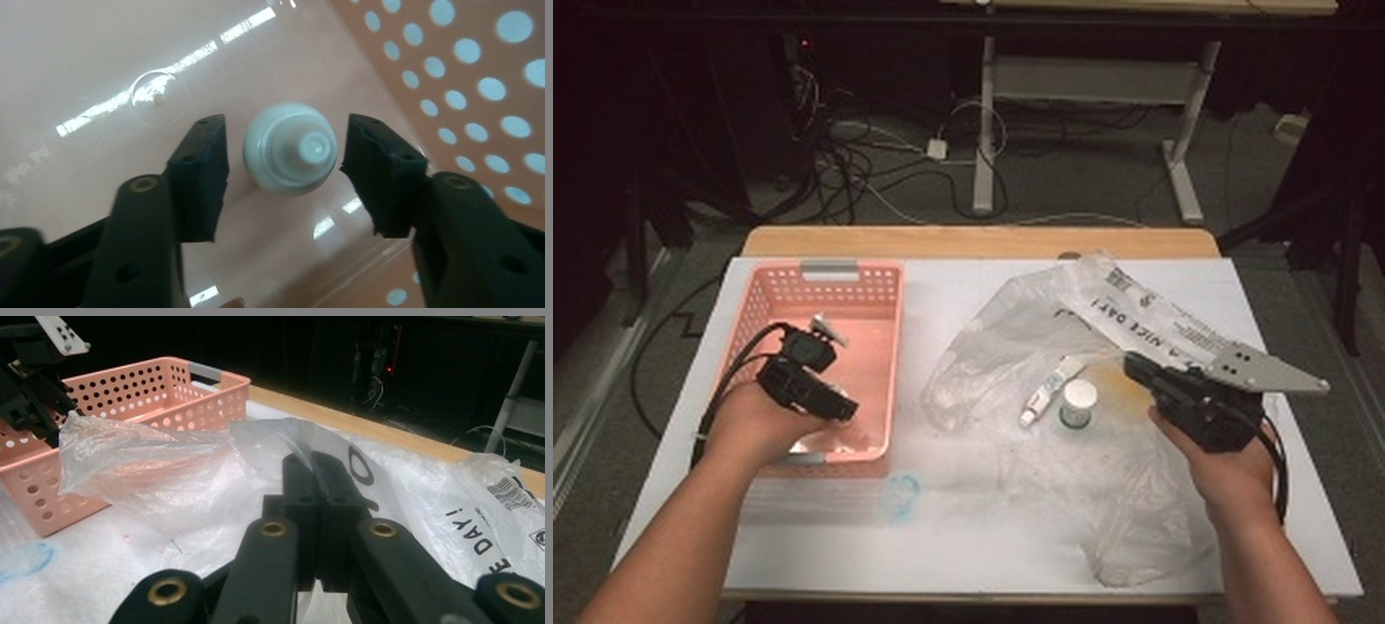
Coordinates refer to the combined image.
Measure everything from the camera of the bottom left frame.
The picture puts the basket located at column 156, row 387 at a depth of 54 centimetres.
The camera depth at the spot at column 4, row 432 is 35 centimetres.
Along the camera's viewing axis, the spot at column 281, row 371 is 153 centimetres out.
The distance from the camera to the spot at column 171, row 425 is 36 centimetres.
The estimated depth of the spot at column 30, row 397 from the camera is 30 centimetres.
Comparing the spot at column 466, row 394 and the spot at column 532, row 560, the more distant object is the spot at column 466, row 394.
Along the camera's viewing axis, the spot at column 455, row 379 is 153 centimetres out.
